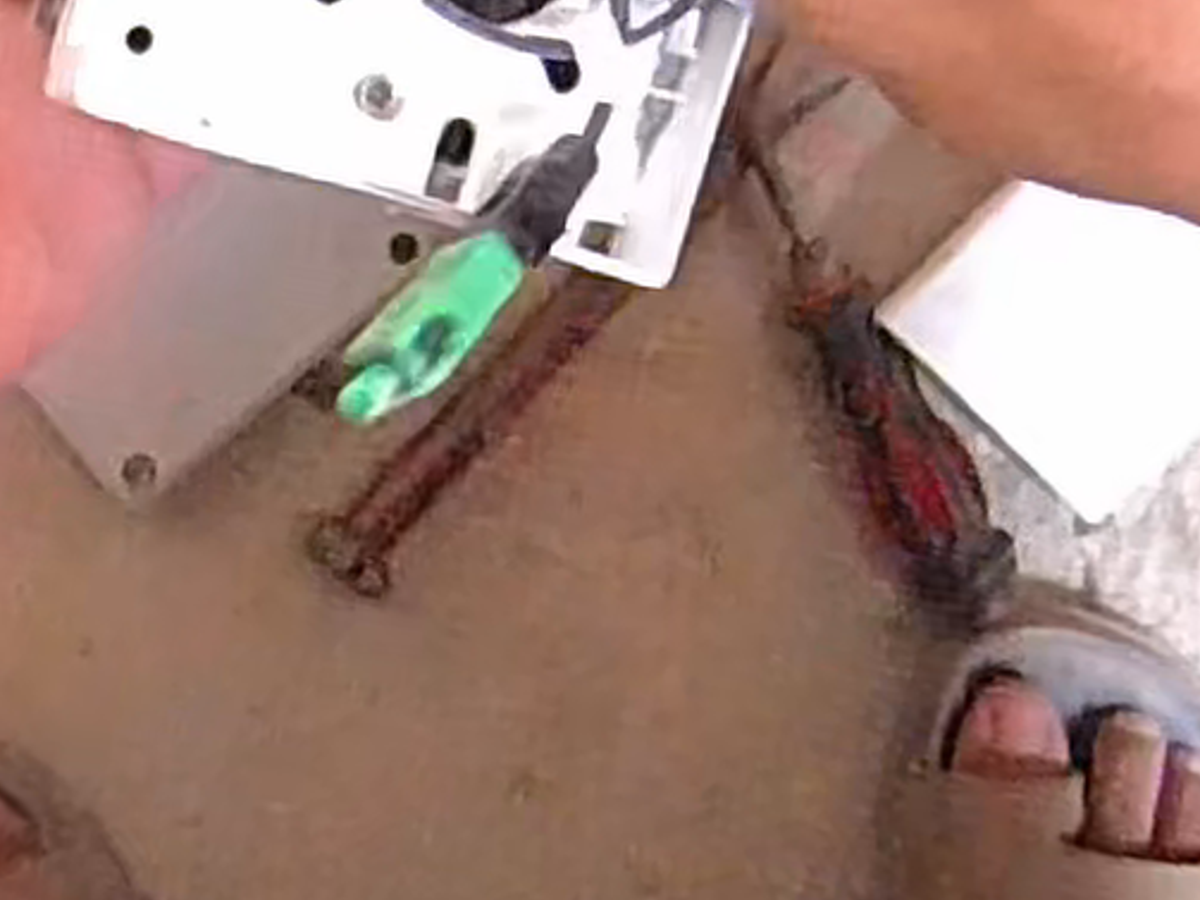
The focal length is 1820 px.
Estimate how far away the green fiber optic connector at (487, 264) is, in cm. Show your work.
Endpoints: (606, 121), (333, 408)
Actual size ~ 4.7 cm
Apparent size = sqrt((606 - 333)**2 + (408 - 121)**2) = 396 px
Depth = focal length * actual size / apparent size = 1820 * 4.7 / 396 = 21.6 cm
